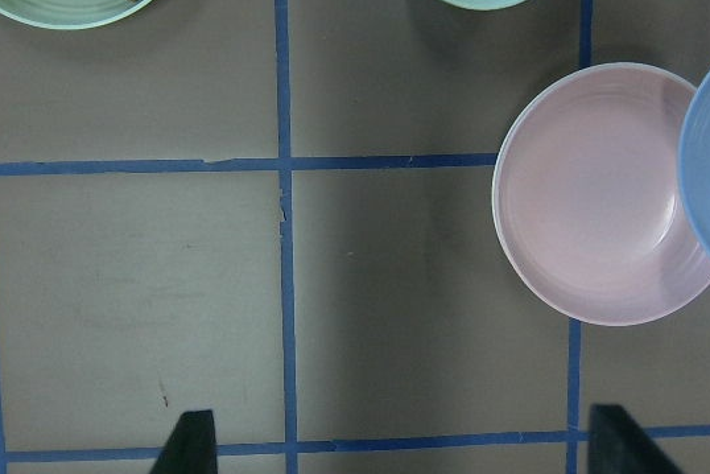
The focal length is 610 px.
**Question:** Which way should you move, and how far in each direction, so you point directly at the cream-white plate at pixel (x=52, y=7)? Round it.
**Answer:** 24 cm left, 17 cm up

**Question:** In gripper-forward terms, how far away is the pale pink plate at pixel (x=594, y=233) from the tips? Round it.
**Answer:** 34 cm

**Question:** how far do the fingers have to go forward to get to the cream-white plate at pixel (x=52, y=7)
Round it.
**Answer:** 32 cm

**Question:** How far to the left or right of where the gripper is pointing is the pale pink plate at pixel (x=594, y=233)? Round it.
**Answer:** 19 cm right

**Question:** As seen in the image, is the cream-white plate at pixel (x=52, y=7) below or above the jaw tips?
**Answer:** above

